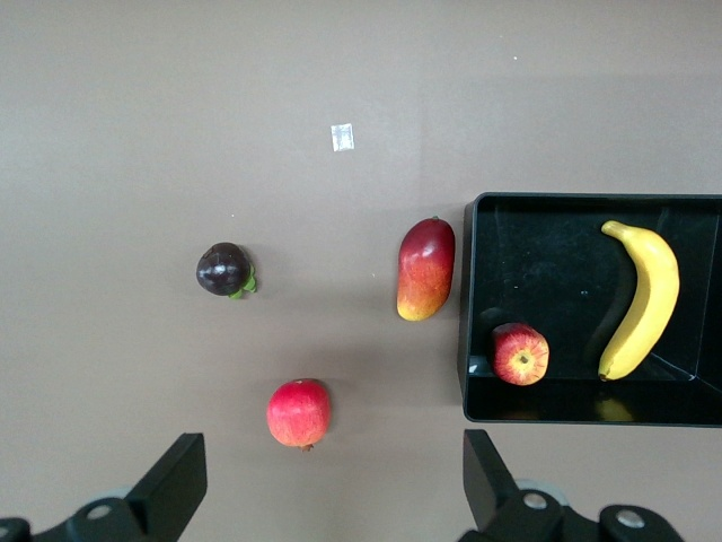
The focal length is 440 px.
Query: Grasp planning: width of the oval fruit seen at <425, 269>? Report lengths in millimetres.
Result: 60mm
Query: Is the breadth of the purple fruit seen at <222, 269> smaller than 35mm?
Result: No
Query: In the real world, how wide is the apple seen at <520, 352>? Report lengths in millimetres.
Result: 60mm
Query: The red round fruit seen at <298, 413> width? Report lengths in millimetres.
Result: 77mm
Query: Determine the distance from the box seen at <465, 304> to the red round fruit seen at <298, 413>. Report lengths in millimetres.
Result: 230mm
